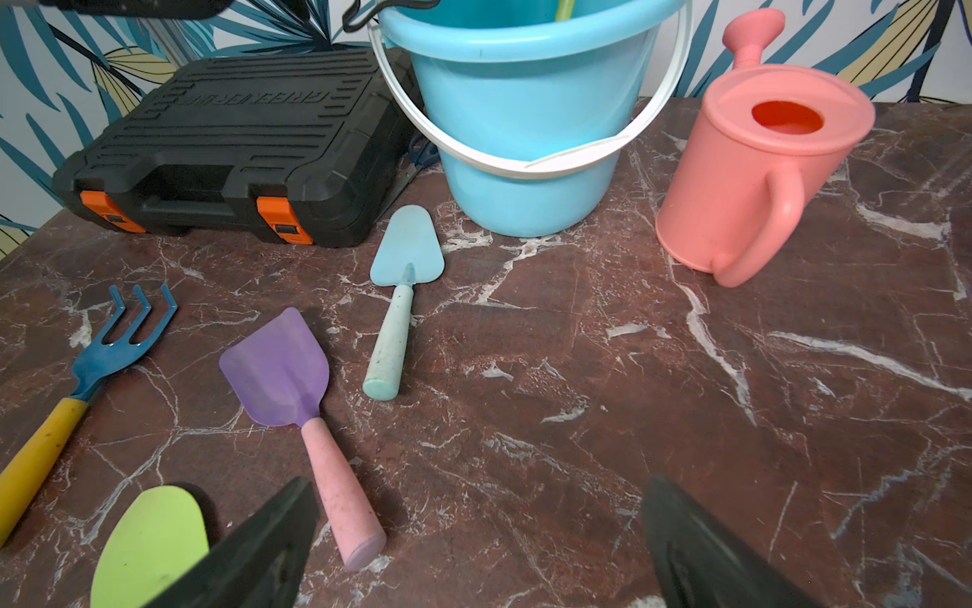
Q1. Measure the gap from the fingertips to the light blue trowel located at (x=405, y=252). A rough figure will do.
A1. 0.27 m

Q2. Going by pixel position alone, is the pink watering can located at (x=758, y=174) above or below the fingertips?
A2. above

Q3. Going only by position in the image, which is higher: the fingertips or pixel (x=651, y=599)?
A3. the fingertips

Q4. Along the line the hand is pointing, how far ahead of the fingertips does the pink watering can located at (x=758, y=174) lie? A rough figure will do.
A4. 0.18 m

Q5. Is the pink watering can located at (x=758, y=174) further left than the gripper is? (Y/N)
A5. N

